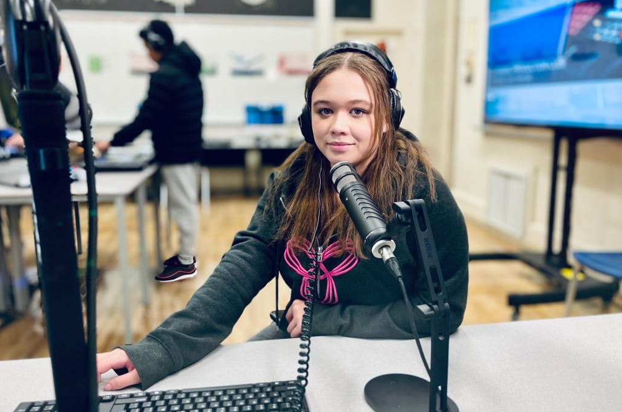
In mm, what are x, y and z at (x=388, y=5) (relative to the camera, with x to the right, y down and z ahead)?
(832, -2160, 5651)

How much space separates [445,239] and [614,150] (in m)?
2.33

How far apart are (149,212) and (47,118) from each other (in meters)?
2.61

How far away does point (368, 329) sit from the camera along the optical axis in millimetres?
912

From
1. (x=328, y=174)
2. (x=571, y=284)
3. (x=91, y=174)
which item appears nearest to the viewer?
(x=91, y=174)

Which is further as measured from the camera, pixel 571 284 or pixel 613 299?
pixel 613 299

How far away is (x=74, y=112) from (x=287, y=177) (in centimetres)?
56

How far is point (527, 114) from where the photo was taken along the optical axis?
3.03 meters

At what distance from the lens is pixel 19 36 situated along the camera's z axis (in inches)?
14.1

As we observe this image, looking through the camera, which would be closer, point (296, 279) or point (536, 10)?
point (296, 279)

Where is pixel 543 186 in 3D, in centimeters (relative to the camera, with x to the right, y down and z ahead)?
(154, -13, 344)

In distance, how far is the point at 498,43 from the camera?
3276 mm

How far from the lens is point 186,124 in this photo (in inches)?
63.1

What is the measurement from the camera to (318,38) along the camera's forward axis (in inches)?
222

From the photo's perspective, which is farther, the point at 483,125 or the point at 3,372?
the point at 483,125

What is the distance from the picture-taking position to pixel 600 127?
95.5 inches

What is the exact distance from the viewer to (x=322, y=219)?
891 mm

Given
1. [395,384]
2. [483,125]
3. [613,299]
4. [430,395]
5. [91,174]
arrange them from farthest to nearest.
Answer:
[483,125] → [613,299] → [395,384] → [430,395] → [91,174]

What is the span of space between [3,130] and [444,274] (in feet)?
11.0

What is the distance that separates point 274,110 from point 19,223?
3454 mm

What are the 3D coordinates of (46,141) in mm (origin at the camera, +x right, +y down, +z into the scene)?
(-193, -47, 384)

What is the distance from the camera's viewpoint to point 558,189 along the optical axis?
10.9 ft

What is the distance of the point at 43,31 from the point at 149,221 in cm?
275
